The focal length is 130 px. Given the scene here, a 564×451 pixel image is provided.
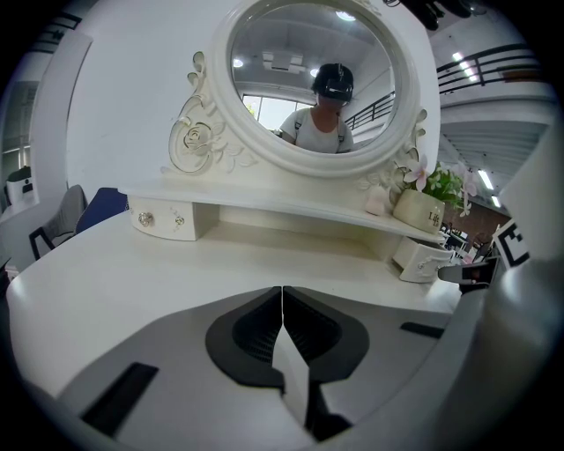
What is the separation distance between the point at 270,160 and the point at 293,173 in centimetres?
5.6

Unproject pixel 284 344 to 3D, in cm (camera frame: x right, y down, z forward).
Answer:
(0.3, 11.5, 10.0)

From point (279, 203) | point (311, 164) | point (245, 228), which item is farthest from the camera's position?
point (245, 228)

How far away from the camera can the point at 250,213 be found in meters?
0.30

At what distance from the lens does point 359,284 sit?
0.18 meters

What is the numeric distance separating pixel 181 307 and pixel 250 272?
0.316 feet

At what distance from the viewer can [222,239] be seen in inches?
9.46

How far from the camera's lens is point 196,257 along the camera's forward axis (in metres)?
0.18

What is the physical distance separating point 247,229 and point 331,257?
18.8 cm

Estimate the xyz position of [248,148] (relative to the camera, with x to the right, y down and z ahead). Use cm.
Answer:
(-6.9, -15.8, 25.5)

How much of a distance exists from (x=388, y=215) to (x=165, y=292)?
43.8 centimetres

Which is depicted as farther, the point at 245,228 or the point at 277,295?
the point at 245,228

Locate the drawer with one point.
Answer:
(418, 260)

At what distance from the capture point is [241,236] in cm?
26.3

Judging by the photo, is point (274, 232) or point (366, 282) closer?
point (366, 282)

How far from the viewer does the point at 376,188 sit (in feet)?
0.75

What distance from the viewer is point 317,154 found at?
25.0cm

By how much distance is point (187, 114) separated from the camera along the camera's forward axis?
8.31 inches
